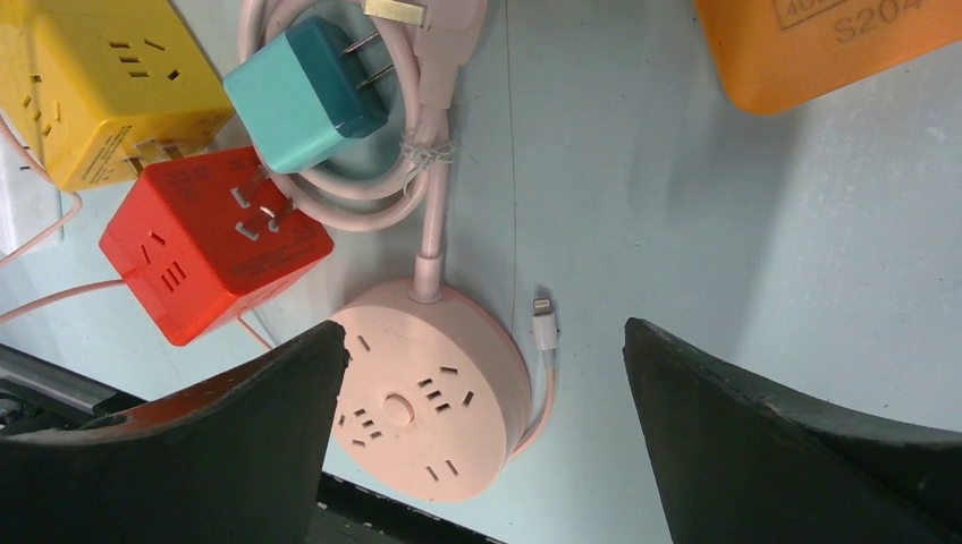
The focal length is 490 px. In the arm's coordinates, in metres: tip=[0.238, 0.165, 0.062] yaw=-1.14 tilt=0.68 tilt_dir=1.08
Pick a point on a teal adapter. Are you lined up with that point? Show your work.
Teal adapter: pixel (309, 108)
Where the gripper would land if lowered vertically: (540, 277)
Offset right in the image ~ -0.075 m
Offset up in the image ~ 0.063 m
Image right, in the arm's axes = (cos(yaw), sin(yaw)) = (cos(-1.14), sin(-1.14)) = (0.418, -0.909)
Image up, in the arm's axes = (-sin(yaw), cos(yaw)) = (0.909, 0.418)
Move = offset right * image right + offset up * image up = -0.075 * (0.418, -0.909) + 0.063 * (0.909, 0.418) = (0.026, 0.095) m
Goal = tip + move = (0.238, 0.165) + (0.026, 0.095) = (0.264, 0.260) m
Distance to move = sqrt(0.026**2 + 0.095**2) = 0.098 m
Lined up (within 0.02 m)? 0.098 >= 0.02, so no
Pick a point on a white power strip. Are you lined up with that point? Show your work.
White power strip: pixel (31, 210)
Where the gripper would land if lowered vertically: (540, 277)
Offset right in the image ~ -0.326 m
Offset up in the image ~ -0.001 m
Image right, in the arm's axes = (cos(yaw), sin(yaw)) = (cos(-1.14), sin(-1.14)) = (0.418, -0.909)
Image up, in the arm's axes = (-sin(yaw), cos(yaw)) = (0.909, 0.418)
Move = offset right * image right + offset up * image up = -0.326 * (0.418, -0.909) + (-0.001) * (0.909, 0.418) = (-0.137, 0.296) m
Goal = tip + move = (0.238, 0.165) + (-0.137, 0.296) = (0.101, 0.461) m
Distance to move = sqrt((-0.137)**2 + 0.296**2) = 0.326 m
Lined up (within 0.02 m)? 0.326 >= 0.02, so no
